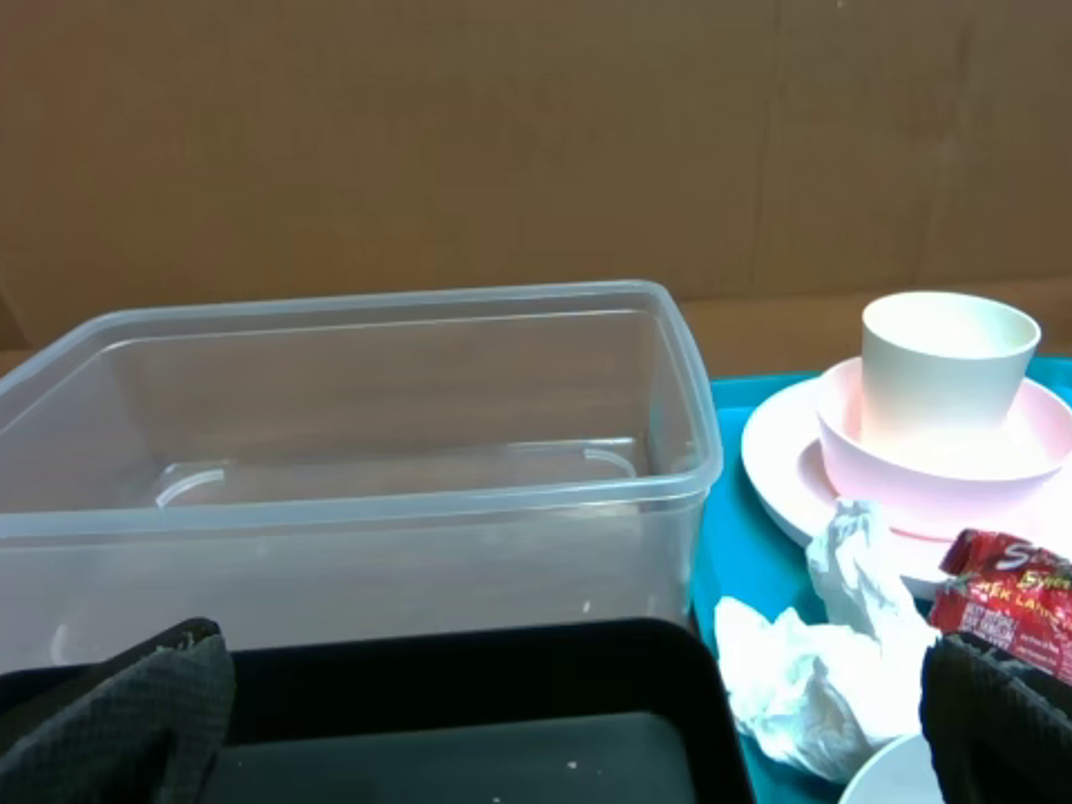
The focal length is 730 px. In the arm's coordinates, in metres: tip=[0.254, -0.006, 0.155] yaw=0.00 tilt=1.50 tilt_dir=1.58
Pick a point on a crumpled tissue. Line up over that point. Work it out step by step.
Crumpled tissue: at (825, 651)
Going straight down, the gripper lands: below the picture
Offset right in the picture ≈ 0.077 m
Offset up in the picture ≈ 0.104 m
Picture right, in the arm's axes = (cos(yaw), sin(yaw)) = (cos(0.00), sin(0.00)) = (1.000, 0.000)
Picture up, in the arm's axes = (-sin(yaw), cos(yaw)) = (0.000, 1.000)
Move = offset right × picture right + offset up × picture up = 0.077 × (1.000, 0.000) + 0.104 × (0.000, 1.000) = (0.077, 0.104) m
Target = tip + move = (0.254, -0.006) + (0.077, 0.104) = (0.331, 0.098) m
Distance to move = √(0.077² + 0.104²) = 0.129 m
Already lined up (within 0.02 m)? 0.129 ≥ 0.02, so no
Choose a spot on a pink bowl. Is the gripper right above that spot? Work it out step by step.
Pink bowl: at (959, 436)
Going straight down, the gripper lands: below the picture
Offset right in the picture ≈ 0.167 m
Offset up in the picture ≈ 0.214 m
Picture right, in the arm's axes = (cos(yaw), sin(yaw)) = (cos(0.00), sin(0.00)) = (1.000, 0.000)
Picture up, in the arm's axes = (-sin(yaw), cos(yaw)) = (0.000, 1.000)
Move = offset right × picture right + offset up × picture up = 0.167 × (1.000, 0.000) + 0.214 × (0.000, 1.000) = (0.167, 0.214) m
Target = tip + move = (0.254, -0.006) + (0.167, 0.214) = (0.421, 0.208) m
Distance to move = √(0.167² + 0.214²) = 0.271 m
Lined up (within 0.02 m)? 0.271 ≥ 0.02, so no
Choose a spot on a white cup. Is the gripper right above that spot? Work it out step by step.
White cup: at (948, 369)
Going straight down, the gripper lands: below the picture
Offset right in the picture ≈ 0.157 m
Offset up in the picture ≈ 0.218 m
Picture right, in the arm's axes = (cos(yaw), sin(yaw)) = (cos(0.00), sin(0.00)) = (1.000, 0.000)
Picture up, in the arm's axes = (-sin(yaw), cos(yaw)) = (0.000, 1.000)
Move = offset right × picture right + offset up × picture up = 0.157 × (1.000, 0.000) + 0.218 × (0.000, 1.000) = (0.157, 0.218) m
Target = tip + move = (0.254, -0.006) + (0.157, 0.218) = (0.411, 0.212) m
Distance to move = √(0.157² + 0.218²) = 0.269 m
Lined up (within 0.02 m)? 0.269 ≥ 0.02, so no
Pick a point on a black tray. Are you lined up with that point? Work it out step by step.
Black tray: at (470, 715)
Going straight down, the gripper lands: below the picture
Offset right in the picture ≈ -0.048 m
Offset up in the picture ≈ 0.111 m
Picture right, in the arm's axes = (cos(yaw), sin(yaw)) = (cos(0.00), sin(0.00)) = (1.000, 0.000)
Picture up, in the arm's axes = (-sin(yaw), cos(yaw)) = (0.000, 1.000)
Move = offset right × picture right + offset up × picture up = -0.048 × (1.000, 0.000) + 0.111 × (0.000, 1.000) = (-0.048, 0.111) m
Target = tip + move = (0.254, -0.006) + (-0.048, 0.111) = (0.206, 0.105) m
Distance to move = √((-0.048)² + 0.111²) = 0.121 m
Lined up (within 0.02 m)? 0.121 ≥ 0.02, so no
